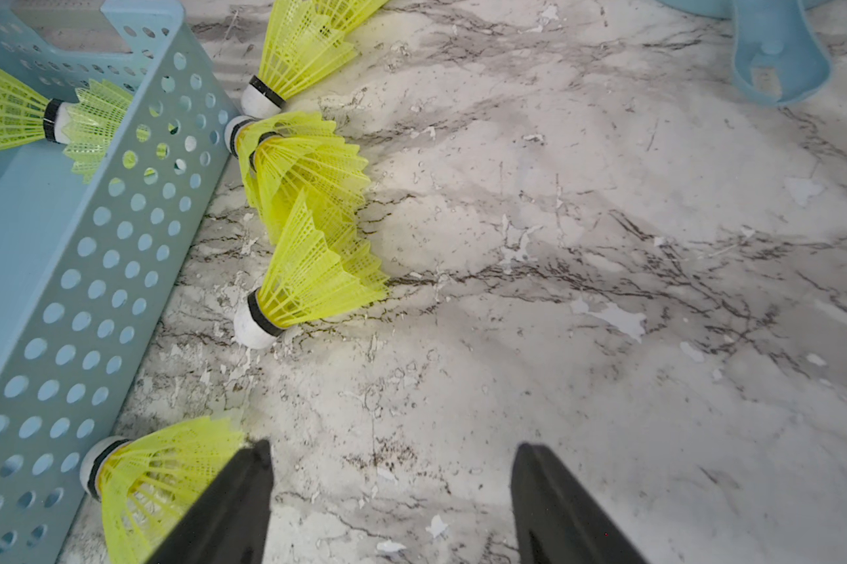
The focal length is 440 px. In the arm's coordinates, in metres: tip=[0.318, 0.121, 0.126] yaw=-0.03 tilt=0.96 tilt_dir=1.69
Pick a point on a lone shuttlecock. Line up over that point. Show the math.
Lone shuttlecock: at (161, 482)
Spot straight below the gripper: (434, 474)
Offset right in the image ≈ -0.114 m
Offset up in the image ≈ -0.004 m
Image right, in the arm's axes = (cos(yaw), sin(yaw)) = (cos(-0.03), sin(-0.03)) = (1.000, -0.030)
Image up, in the arm's axes = (-sin(yaw), cos(yaw)) = (0.030, 1.000)
Move = offset right · image right + offset up · image up = -0.114 · (1.000, -0.030) + (-0.004) · (0.030, 1.000) = (-0.114, -0.001) m
Target = tip + move = (0.318, 0.121) + (-0.114, -0.001) = (0.204, 0.120) m
Distance to move = √((-0.114)² + (-0.001)²) = 0.114 m
Already lined up (within 0.02 m)? 0.114 ≥ 0.02, so no
